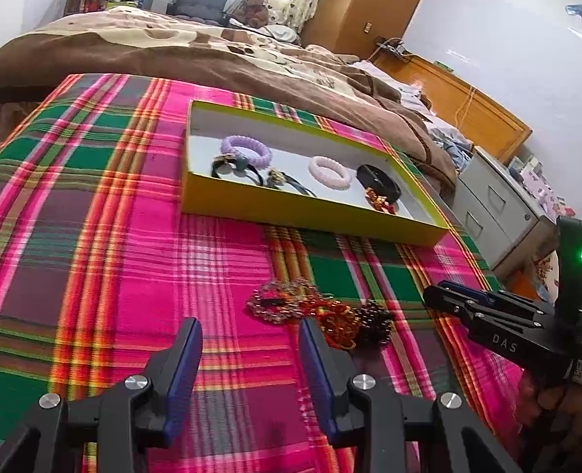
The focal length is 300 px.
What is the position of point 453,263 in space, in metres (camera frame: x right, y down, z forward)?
(0.201, 0.031, 0.329)

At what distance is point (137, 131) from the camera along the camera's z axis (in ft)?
0.852

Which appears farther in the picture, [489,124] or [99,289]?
[489,124]

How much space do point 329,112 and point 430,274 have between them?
0.669 m

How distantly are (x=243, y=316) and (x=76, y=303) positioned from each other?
95 millimetres

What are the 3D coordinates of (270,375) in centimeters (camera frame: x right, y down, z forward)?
(-1.0, 7.4, 14.7)

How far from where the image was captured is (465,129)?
4.707ft

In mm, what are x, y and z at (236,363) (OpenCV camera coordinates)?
(-27, 66, 144)

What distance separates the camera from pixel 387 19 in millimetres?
1886

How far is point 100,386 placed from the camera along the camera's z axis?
0.339 feet

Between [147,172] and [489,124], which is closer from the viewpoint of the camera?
[147,172]

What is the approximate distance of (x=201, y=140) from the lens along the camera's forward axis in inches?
11.31

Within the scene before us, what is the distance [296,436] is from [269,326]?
0.066m

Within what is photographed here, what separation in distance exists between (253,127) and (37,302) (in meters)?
0.278

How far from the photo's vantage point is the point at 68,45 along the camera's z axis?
48.2cm

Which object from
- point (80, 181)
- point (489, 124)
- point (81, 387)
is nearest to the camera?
point (81, 387)

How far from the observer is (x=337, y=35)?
195.7cm

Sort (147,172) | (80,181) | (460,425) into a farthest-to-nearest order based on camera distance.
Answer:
(147,172), (80,181), (460,425)

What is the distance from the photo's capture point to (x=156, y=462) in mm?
91

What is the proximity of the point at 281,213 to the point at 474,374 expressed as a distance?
222mm

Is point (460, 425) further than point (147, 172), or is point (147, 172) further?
point (147, 172)

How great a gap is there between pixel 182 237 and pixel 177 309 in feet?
0.180

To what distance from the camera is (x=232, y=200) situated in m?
0.206
